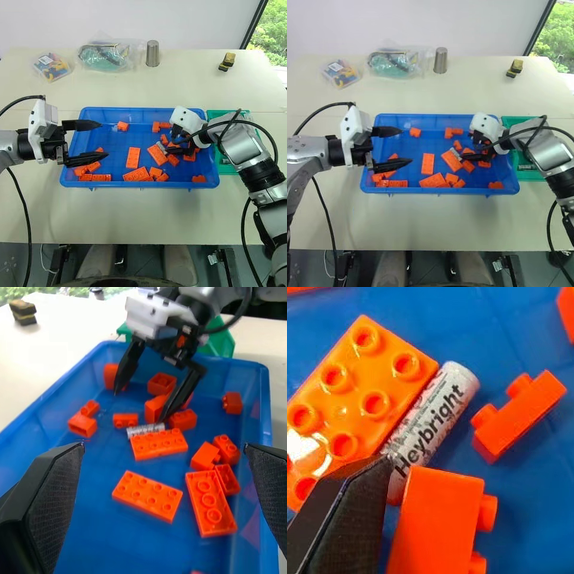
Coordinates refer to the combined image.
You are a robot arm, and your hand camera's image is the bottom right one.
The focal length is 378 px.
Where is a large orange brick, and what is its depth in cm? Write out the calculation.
Position in the image: (339, 414)
Endpoints: (301, 386), (378, 449)
Size in pixels = sqrt((378 - 301)^2 + (449 - 386)^2) = 99 px
True size ≈ 2.8 cm
Distance from the camera = focal length * true size / size in pixels = 378 * 2.8 / 99 = 10.7 cm
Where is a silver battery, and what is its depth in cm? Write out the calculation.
Position in the image: (430, 420)
Endpoints: (406, 416), (442, 442)
Size in pixels = sqrt((442 - 406)^2 + (442 - 416)^2) = 44 px
True size ≈ 1.3 cm
Distance from the camera = focal length * true size / size in pixels = 378 * 1.3 / 44 = 11.2 cm
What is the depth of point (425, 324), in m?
0.13
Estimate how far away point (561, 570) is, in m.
0.11
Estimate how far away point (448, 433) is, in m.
0.12
